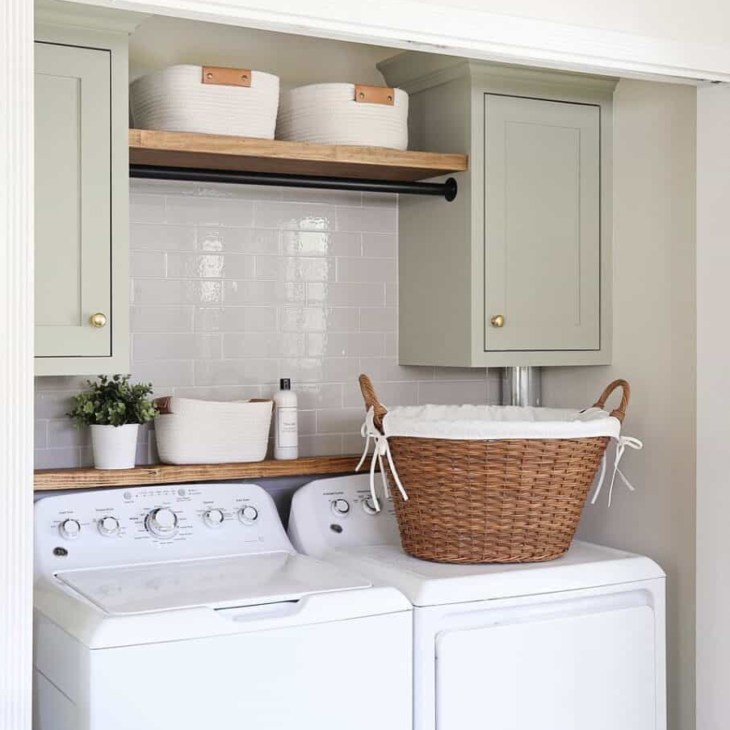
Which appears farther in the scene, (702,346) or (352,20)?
(702,346)

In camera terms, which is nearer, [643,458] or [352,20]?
[352,20]

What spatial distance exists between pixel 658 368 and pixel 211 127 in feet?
4.25

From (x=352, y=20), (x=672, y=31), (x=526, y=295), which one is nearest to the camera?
(x=352, y=20)

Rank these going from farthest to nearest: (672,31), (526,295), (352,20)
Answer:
(526,295) > (672,31) > (352,20)

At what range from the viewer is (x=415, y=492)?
2557 mm

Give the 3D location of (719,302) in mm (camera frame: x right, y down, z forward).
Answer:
(840, -148, 2621)

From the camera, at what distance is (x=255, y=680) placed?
212cm

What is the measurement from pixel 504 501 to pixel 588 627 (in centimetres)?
34

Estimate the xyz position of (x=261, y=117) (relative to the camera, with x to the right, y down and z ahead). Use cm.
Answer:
(-25, -60, 268)

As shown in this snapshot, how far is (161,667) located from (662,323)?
1.57 meters

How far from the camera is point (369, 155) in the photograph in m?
2.78

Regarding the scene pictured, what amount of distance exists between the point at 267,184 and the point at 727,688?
1.66 metres

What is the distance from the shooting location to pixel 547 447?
97.9 inches

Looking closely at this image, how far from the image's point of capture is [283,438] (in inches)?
114

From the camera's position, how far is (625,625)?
2.57 meters

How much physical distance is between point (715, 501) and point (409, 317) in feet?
3.27

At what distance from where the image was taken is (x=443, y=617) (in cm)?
236

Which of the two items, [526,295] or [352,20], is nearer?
[352,20]

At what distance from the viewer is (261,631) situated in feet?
7.00

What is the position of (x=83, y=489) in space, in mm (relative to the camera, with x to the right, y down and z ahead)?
(-678, 301, 2661)

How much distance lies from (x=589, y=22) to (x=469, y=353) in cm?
90

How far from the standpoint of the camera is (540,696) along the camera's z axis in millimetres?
2441
